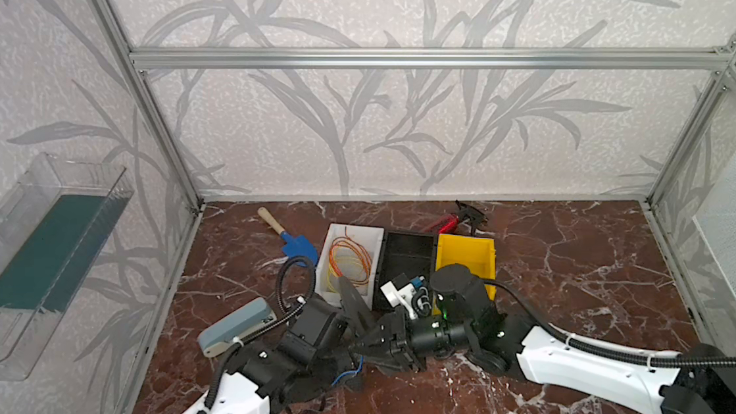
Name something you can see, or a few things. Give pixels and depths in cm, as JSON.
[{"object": "aluminium frame profile", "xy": [670, 60], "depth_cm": 96.2}]
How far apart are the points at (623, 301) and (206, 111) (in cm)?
100.7
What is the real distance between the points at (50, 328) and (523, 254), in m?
0.898
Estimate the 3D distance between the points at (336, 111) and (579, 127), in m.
0.562
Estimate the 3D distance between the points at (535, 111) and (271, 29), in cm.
58.7
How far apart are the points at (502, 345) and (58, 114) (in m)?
0.797
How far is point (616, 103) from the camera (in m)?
1.077
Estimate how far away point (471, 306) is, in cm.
63.0
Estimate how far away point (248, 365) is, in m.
0.559
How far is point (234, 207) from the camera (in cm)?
122.3
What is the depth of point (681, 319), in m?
1.024
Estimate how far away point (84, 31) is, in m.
0.858
